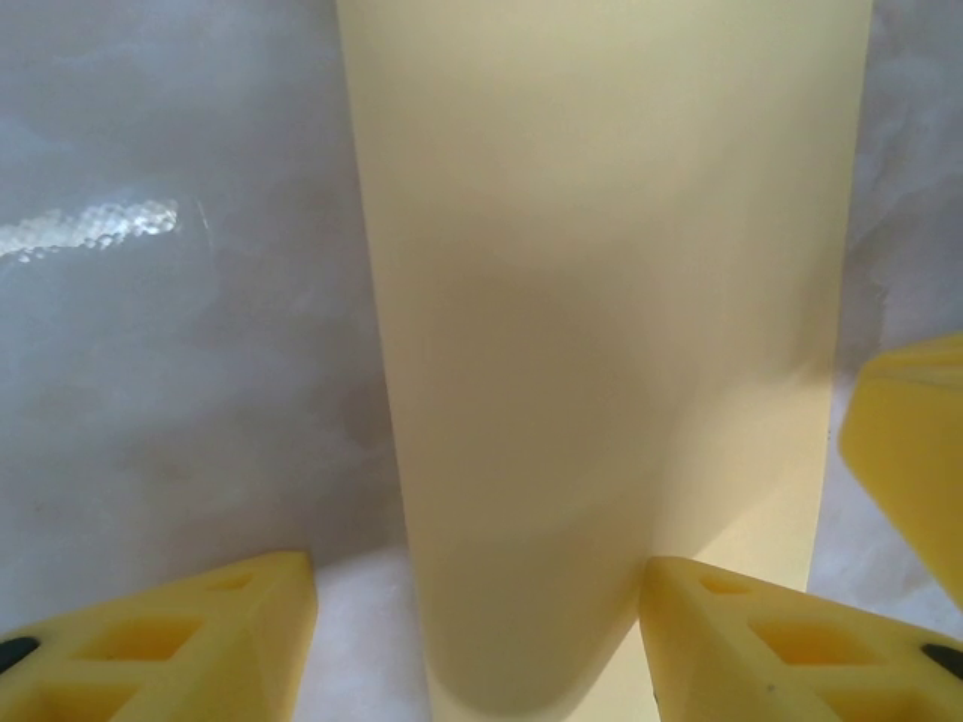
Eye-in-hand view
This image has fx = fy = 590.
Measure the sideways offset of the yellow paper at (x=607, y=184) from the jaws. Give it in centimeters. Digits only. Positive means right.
+1.9

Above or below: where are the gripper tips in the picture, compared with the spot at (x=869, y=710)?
above

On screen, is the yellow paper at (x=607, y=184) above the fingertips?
yes

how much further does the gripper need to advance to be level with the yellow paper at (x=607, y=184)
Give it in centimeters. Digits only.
1.9

